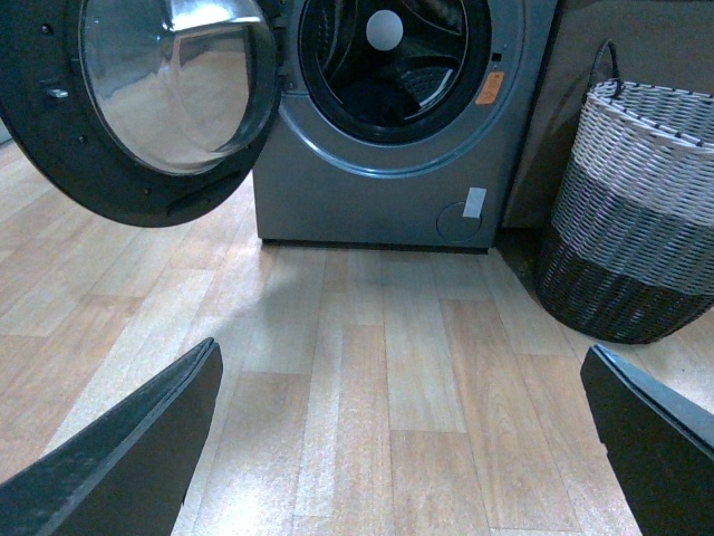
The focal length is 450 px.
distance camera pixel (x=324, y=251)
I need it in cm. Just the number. 113.4
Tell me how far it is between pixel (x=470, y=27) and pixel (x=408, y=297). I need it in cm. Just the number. 55.6
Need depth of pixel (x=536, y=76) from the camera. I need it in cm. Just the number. 87.2
